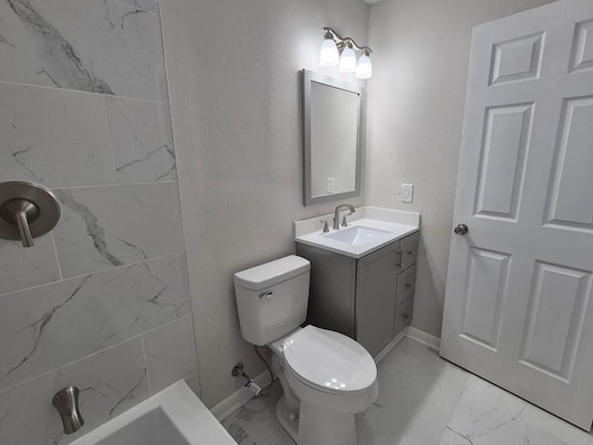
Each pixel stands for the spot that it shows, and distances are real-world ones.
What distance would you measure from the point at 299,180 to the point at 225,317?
2.72ft

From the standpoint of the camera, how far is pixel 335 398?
112 centimetres

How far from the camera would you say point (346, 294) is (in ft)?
4.88

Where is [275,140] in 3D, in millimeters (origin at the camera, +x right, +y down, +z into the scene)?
(-105, -441, 1479)

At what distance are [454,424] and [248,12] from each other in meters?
2.23

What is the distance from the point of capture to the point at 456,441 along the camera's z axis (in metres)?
1.32

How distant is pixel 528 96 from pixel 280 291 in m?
1.51

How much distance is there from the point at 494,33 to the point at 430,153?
0.68 metres

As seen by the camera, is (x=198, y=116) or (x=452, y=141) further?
(x=452, y=141)

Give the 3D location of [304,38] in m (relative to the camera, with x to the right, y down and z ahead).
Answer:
(0.05, -1.02, 1.50)

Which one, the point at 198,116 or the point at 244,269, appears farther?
the point at 244,269

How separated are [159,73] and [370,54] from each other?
4.73ft

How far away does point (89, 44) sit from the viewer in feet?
2.99

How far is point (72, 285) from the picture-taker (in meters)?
0.99

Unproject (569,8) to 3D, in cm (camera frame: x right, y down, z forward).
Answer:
(115, -90, 103)

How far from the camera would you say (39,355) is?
973 mm

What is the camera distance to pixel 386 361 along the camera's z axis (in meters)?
1.84

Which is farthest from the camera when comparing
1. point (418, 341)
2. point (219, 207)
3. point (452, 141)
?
point (418, 341)

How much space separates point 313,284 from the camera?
1.65m

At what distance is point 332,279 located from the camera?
1539mm

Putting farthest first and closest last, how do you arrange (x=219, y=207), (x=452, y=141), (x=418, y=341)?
(x=418, y=341) → (x=452, y=141) → (x=219, y=207)

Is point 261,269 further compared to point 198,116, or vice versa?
point 261,269

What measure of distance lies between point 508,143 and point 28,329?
2.03m
